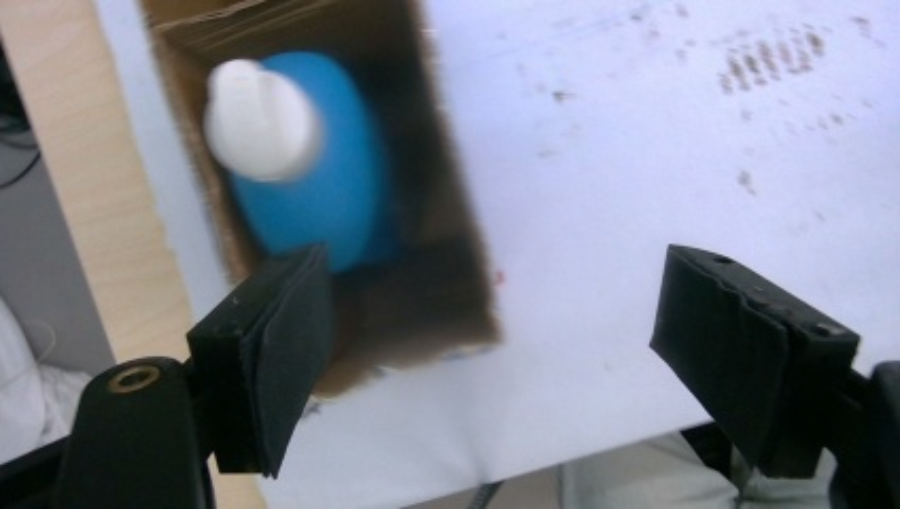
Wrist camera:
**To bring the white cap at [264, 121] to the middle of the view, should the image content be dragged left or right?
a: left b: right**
b

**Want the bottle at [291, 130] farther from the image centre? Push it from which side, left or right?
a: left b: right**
b

